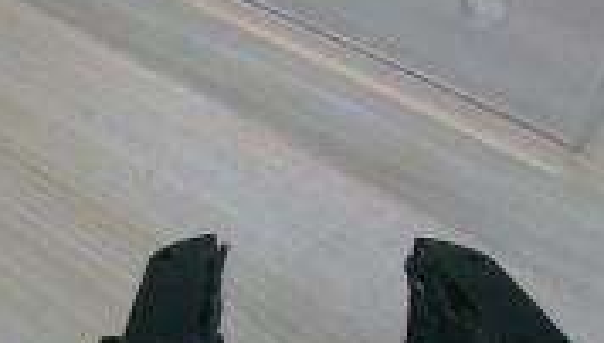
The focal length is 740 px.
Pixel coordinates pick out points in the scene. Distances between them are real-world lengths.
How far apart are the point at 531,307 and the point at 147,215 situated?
0.115 m

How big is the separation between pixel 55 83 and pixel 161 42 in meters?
0.031

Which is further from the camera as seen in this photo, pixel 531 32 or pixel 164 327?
pixel 531 32

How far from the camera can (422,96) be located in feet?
0.630

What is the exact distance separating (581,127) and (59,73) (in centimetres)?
13.6

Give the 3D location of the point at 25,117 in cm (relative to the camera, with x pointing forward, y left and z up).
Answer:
(19.8, 7.5, 1.5)

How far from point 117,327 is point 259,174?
0.166 ft

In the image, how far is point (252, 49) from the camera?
0.672 ft

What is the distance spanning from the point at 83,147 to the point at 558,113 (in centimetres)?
11.6

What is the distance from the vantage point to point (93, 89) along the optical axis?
20.2 centimetres

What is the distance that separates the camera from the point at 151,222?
0.177 meters

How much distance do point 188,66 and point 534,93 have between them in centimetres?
8.9

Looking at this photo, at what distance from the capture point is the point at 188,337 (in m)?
0.074

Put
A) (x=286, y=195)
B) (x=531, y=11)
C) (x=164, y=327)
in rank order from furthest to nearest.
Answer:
(x=286, y=195)
(x=531, y=11)
(x=164, y=327)

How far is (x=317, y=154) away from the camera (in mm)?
184

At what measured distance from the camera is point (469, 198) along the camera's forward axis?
174mm

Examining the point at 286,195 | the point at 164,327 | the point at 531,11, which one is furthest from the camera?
the point at 286,195

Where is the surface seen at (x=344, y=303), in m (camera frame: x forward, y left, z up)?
(0.162, -0.009, -0.029)

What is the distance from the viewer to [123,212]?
0.179 meters

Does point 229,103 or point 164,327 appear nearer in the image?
point 164,327

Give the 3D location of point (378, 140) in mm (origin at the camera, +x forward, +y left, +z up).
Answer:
(185, -18, 7)

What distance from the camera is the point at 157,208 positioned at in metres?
0.179
